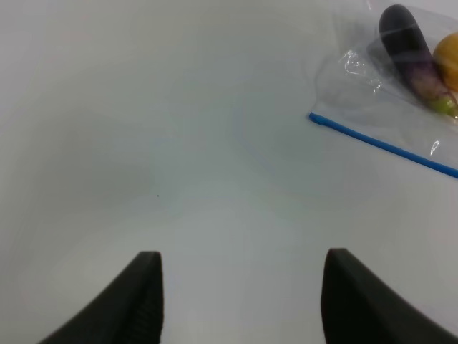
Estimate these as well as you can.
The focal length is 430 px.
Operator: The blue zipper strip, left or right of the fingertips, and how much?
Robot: right: 3.5 inches
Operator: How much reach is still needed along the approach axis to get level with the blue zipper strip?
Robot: ~13.9 inches
